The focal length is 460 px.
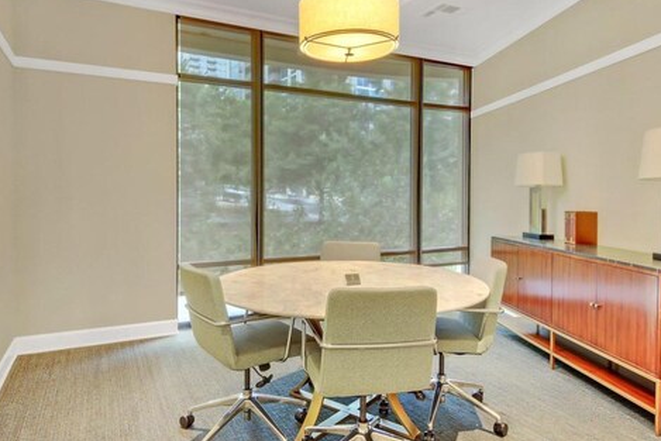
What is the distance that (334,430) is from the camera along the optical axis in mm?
2343

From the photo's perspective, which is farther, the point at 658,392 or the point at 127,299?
the point at 127,299

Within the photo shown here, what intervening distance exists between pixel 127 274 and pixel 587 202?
159 inches

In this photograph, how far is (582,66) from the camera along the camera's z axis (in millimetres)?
3892

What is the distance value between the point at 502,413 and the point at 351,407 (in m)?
0.95

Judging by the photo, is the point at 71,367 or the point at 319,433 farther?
the point at 71,367

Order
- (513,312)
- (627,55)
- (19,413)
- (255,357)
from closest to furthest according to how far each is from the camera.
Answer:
(255,357) → (19,413) → (627,55) → (513,312)

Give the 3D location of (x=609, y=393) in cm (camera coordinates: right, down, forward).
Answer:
(189, 117, 314)

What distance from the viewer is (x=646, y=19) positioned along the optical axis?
3.29 meters

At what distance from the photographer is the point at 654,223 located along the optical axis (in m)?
3.26

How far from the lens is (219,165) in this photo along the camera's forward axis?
445 centimetres

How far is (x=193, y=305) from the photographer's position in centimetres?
239

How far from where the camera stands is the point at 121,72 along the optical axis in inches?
156

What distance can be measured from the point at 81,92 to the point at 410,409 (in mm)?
3583

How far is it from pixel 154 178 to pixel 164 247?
64cm

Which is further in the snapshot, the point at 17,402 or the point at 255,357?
the point at 17,402

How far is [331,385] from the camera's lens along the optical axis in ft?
6.33

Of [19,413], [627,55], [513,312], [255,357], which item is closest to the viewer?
[255,357]

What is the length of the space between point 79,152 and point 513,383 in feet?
12.7

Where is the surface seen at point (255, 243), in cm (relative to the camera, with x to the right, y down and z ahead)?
(-76, 23, 463)

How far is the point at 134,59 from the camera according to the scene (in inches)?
158

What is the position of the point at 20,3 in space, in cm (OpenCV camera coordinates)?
(-248, -174, 357)

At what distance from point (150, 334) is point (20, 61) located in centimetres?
252
